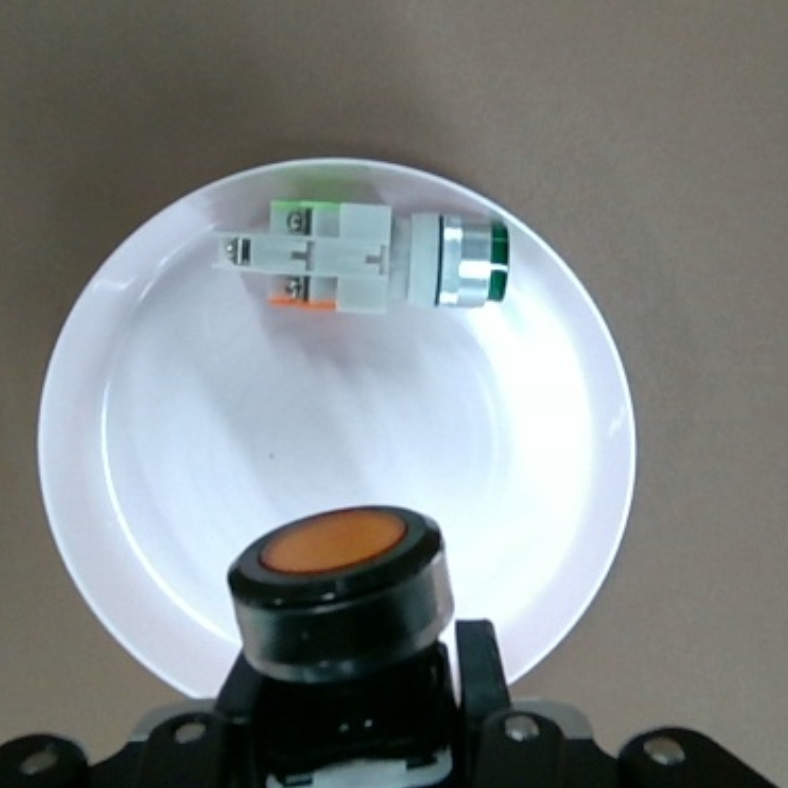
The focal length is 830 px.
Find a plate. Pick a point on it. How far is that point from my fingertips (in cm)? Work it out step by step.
Where the fingertips would meet: pixel (373, 661), depth ≈ 16.4 cm
Plate: pixel (213, 417), depth ≈ 26.7 cm
Forward = object depth − fingertip depth = 26.7 − 16.4 = 10.3 cm
Right of the fingertips ≈ -5.9 cm
Down from the fingertips ≈ -4.2 cm
Distance = √(forward² + right² + down²) = √(10.3² + (-5.9)² + (-4.2)²) = 12.6 cm
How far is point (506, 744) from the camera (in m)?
0.11
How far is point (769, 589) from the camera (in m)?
0.28
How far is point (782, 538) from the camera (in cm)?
28.0
